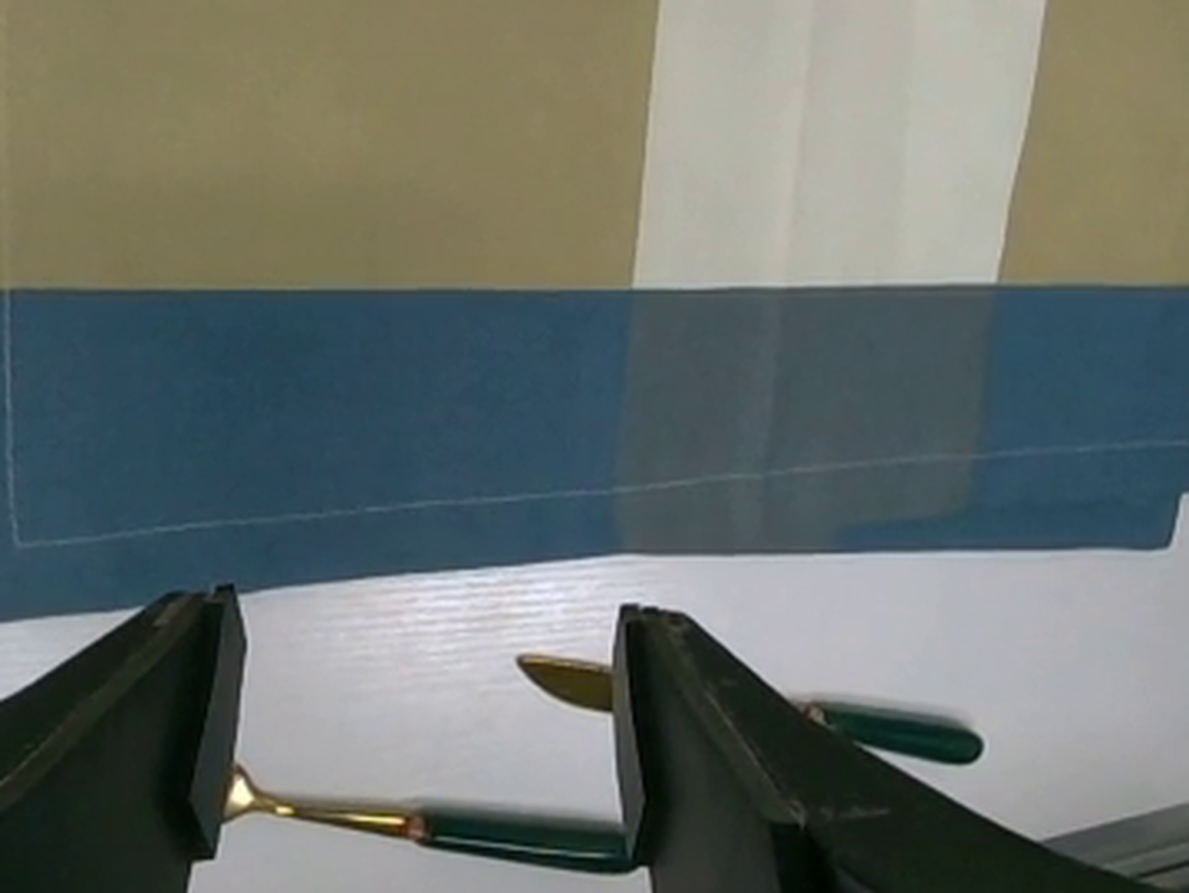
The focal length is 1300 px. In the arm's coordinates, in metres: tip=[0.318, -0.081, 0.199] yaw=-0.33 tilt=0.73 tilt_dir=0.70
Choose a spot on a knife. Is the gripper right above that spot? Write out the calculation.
Knife: pixel (584, 687)
Spot straight below the gripper: (129, 361)
Offset right in the picture ≈ 0.131 m
Offset up in the picture ≈ -0.111 m
Picture right, in the arm's axes = (cos(yaw), sin(yaw)) = (cos(-0.33), sin(-0.33)) = (0.946, -0.324)
Picture up, in the arm's axes = (-sin(yaw), cos(yaw)) = (0.324, 0.946)
Move = offset right * picture right + offset up * picture up = 0.131 * (0.946, -0.324) + (-0.111) * (0.324, 0.946) = (0.088, -0.147) m
Goal = tip + move = (0.318, -0.081) + (0.088, -0.147) = (0.406, -0.228) m
Distance to move = sqrt(0.088^2 + (-0.147)^2) = 0.171 m
Lined up (within 0.02 m)? 0.171 >= 0.02, so no
